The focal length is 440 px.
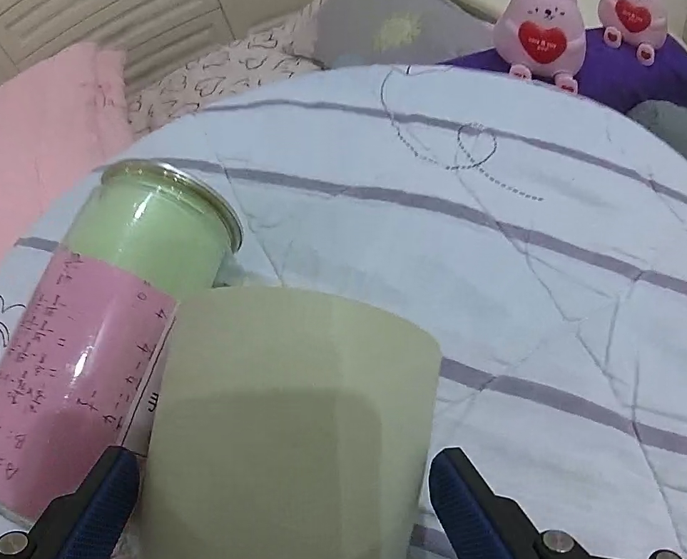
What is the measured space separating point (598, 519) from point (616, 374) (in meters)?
0.053

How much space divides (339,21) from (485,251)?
3.168 ft

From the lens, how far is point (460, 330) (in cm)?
16.0

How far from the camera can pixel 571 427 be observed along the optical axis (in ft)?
0.440

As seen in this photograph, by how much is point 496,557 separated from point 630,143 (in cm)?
22.8

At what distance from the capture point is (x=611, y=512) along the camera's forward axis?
0.378 ft

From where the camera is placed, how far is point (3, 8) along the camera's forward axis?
96.9 centimetres

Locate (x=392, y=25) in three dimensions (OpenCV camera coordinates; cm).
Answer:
(12.2, -54.7, 83.1)

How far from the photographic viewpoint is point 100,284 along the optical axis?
0.402 ft

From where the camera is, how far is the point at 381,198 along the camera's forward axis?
0.652 feet

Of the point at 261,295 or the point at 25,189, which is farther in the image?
the point at 25,189

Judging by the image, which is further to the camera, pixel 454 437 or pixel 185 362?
pixel 454 437

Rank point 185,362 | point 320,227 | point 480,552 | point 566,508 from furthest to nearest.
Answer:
1. point 320,227
2. point 566,508
3. point 185,362
4. point 480,552

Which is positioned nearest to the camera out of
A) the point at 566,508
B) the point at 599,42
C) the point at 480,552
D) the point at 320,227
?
the point at 480,552

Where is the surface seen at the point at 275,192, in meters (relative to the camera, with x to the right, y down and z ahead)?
(-0.033, -0.043, 0.211)

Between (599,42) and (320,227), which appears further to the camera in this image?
(599,42)

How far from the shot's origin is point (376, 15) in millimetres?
867

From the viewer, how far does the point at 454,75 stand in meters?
0.245

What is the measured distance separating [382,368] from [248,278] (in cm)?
10.4

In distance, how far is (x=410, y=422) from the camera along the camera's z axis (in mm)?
101

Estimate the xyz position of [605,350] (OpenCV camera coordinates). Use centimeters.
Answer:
(10.2, 2.3, 14.6)

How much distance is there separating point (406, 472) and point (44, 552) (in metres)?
0.082

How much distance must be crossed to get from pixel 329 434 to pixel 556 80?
502 mm
